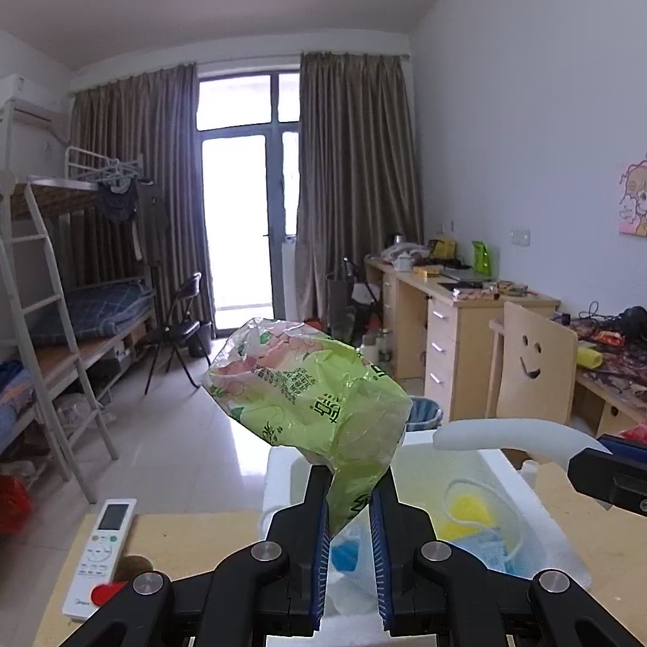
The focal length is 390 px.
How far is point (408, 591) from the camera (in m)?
0.072
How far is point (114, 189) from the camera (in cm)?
205.6
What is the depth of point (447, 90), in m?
2.344
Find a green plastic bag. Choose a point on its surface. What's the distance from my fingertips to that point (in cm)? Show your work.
Where the fingertips would meet: at (347, 477), depth ≈ 13.1 cm
Green plastic bag: at (288, 382), depth ≈ 11.3 cm
Ahead = object depth - fingertip depth = 11.3 - 13.1 = -1.8 cm
Right of the fingertips ≈ -1.7 cm
Down from the fingertips ≈ -3.3 cm
Straight-line distance = √(ahead² + right² + down²) = √((-1.8)² + (-1.7)² + (-3.3)²) = 4.1 cm
